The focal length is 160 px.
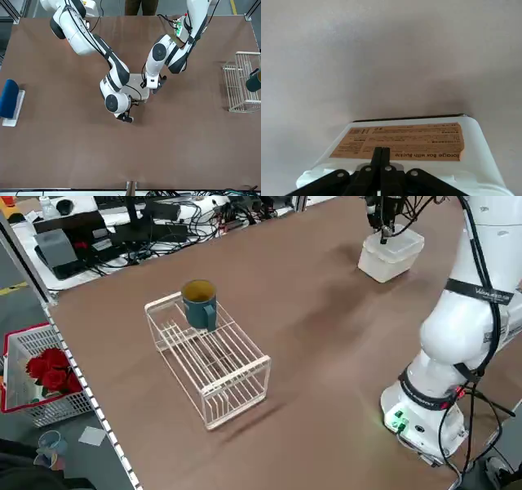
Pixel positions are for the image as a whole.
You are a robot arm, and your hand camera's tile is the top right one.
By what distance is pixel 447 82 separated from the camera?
0.195 m

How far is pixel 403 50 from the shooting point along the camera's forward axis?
0.618 ft

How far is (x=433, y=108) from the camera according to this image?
0.218 m

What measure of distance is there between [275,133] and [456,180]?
1.210ft

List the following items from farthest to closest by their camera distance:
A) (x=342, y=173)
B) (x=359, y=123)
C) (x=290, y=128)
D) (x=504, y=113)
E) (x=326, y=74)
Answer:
(x=290, y=128), (x=359, y=123), (x=326, y=74), (x=504, y=113), (x=342, y=173)

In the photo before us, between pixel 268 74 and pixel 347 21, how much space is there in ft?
0.572

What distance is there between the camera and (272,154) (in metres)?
0.383

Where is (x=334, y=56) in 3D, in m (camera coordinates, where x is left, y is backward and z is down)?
(0.079, -0.214, -0.057)

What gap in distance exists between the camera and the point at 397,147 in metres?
0.179

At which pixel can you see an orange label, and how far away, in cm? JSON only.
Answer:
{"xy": [399, 140], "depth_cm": 18.9}

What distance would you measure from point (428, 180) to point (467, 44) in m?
0.144

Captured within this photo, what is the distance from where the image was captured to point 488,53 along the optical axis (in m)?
0.169

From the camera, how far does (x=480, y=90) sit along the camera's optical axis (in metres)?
0.190

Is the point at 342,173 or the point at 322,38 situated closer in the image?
the point at 342,173

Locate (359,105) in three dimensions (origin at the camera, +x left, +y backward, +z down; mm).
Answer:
(51, -246, 11)

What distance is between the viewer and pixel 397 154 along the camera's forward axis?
0.549 feet

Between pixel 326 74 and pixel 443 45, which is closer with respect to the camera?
pixel 443 45

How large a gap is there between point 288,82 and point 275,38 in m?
0.068
